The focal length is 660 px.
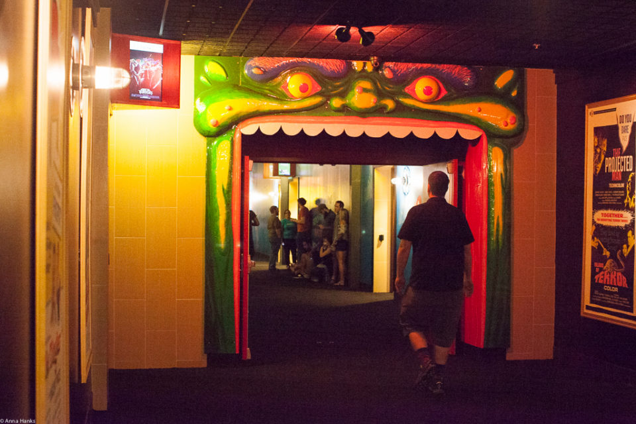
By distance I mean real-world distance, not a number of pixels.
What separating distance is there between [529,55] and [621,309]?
2420 mm

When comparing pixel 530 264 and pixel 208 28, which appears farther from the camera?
pixel 530 264

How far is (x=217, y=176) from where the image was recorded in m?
6.02

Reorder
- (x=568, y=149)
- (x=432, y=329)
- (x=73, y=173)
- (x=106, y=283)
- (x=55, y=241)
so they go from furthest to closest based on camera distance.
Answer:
1. (x=568, y=149)
2. (x=432, y=329)
3. (x=106, y=283)
4. (x=73, y=173)
5. (x=55, y=241)

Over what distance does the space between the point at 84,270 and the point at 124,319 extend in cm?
230

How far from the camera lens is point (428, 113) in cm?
635

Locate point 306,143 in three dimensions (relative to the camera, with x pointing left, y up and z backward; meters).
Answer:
(0.12, 0.70, -6.68)

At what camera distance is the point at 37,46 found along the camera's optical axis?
1.83 m

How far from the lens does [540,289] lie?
21.5ft

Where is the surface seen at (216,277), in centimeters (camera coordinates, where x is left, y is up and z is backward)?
(94, -60, -605)

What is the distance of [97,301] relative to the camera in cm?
423

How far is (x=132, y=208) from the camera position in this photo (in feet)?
19.4

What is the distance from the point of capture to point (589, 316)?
612cm

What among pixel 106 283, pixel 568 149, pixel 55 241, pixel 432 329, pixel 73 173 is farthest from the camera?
pixel 568 149

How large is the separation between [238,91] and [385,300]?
5.70 metres

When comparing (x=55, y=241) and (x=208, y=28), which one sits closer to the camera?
(x=55, y=241)

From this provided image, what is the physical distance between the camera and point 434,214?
197 inches

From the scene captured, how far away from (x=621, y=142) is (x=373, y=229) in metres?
6.39

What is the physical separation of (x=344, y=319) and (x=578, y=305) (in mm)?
3268

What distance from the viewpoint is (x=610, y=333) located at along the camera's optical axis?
589 centimetres

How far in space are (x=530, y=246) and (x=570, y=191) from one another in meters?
0.66

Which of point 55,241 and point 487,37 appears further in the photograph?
point 487,37

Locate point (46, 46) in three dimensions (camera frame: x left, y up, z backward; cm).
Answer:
(78, 48, -189)
